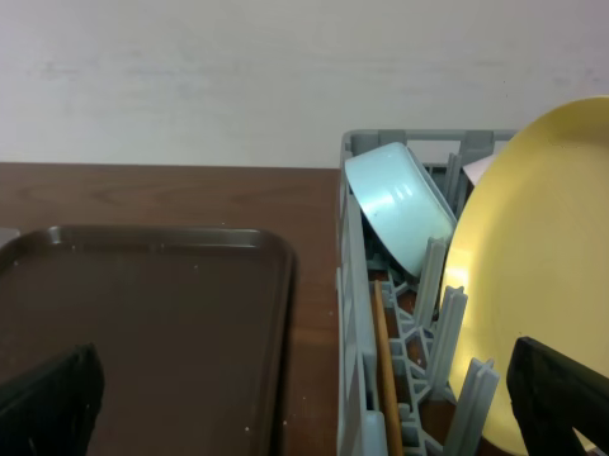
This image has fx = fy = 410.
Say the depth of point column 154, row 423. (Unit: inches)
10.4
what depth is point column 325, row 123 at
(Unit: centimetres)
57.6
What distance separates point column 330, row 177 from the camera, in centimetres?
58.8
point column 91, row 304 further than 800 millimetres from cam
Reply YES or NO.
NO
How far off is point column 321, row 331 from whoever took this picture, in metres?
0.335
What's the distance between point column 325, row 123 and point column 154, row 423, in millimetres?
434
